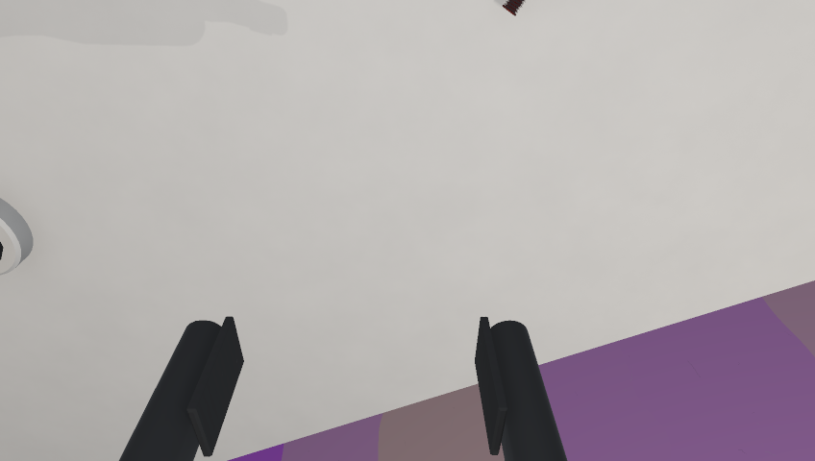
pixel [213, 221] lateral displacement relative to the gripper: Left 15.8 centimeters
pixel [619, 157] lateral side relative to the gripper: Right
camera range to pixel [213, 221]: 44.5 centimeters
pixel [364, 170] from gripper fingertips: 29.5 centimeters
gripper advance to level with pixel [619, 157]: 27.5 centimeters
